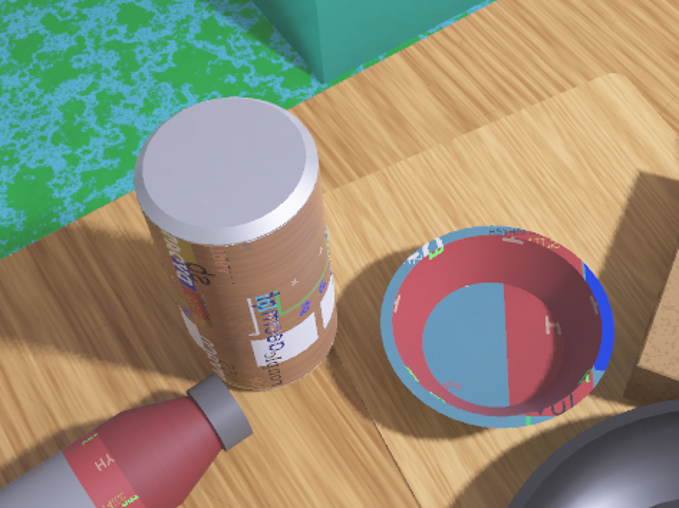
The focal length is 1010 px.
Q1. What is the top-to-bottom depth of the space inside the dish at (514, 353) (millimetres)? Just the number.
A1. 19

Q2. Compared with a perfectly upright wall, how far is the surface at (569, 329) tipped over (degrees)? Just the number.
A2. 36

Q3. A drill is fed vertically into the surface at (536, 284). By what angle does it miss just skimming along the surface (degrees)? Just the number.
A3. 35

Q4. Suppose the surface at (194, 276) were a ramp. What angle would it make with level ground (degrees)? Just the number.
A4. 90

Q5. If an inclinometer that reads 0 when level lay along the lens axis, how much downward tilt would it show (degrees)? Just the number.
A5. 57

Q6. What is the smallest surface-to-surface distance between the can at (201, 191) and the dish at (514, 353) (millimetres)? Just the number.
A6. 20

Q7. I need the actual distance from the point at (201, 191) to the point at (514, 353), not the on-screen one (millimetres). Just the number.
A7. 165

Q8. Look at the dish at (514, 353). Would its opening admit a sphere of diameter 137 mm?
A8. No

